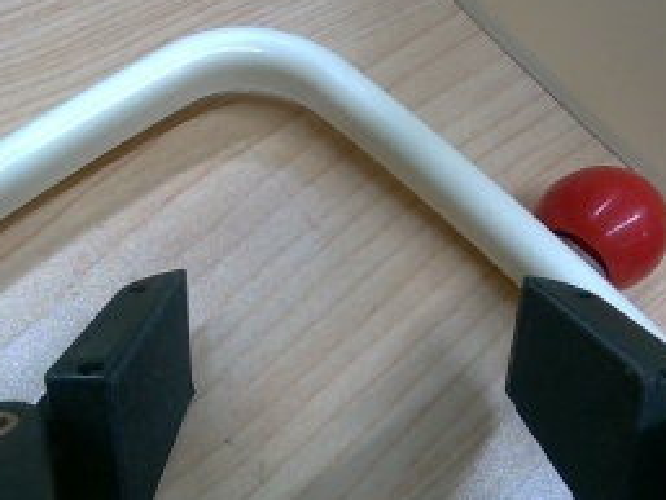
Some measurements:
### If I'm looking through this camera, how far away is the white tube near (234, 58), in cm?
Approx. 11.3 centimeters.

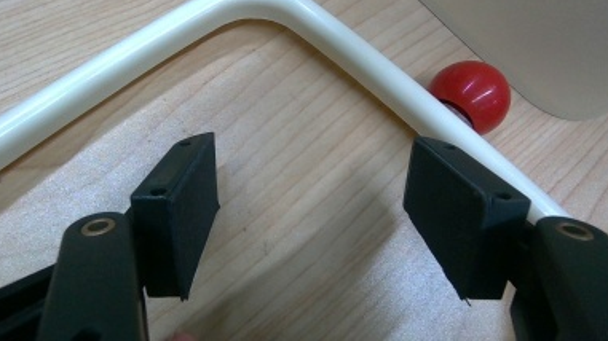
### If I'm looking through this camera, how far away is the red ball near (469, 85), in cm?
Approx. 10.7 centimeters.

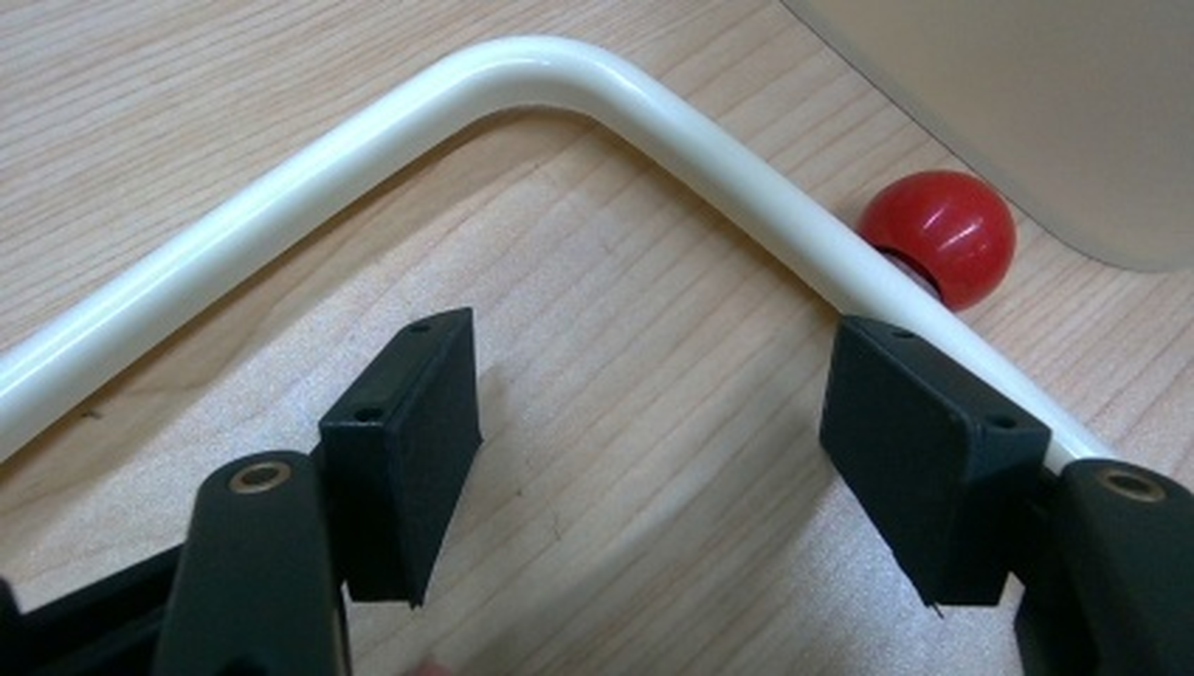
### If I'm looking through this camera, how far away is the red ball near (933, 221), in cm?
Approx. 10.0 centimeters.

